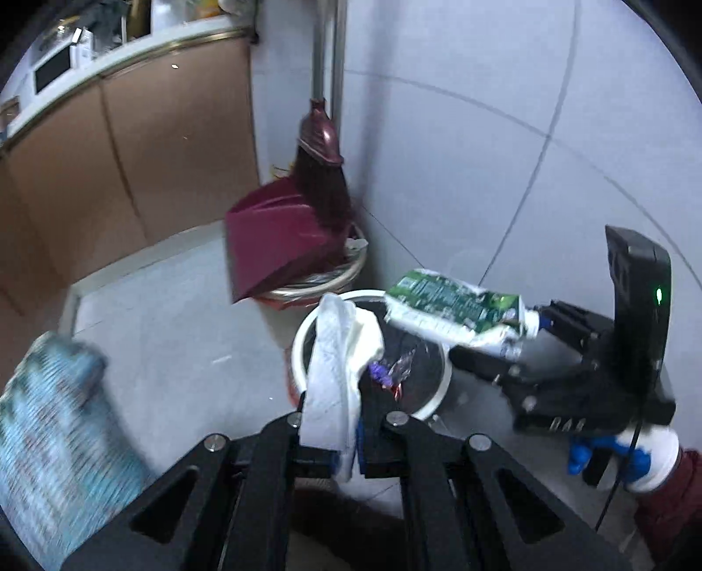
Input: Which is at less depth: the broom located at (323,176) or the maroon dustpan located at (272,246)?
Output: The broom is nearer.
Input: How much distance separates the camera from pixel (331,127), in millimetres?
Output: Depth: 344 millimetres.
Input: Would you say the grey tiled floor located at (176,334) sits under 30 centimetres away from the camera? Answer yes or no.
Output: no
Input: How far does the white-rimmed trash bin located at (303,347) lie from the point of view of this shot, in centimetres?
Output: It's 40.5 centimetres away.
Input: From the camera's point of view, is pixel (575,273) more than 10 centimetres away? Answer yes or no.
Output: yes
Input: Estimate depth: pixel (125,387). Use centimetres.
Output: Its depth is about 54.8 centimetres.
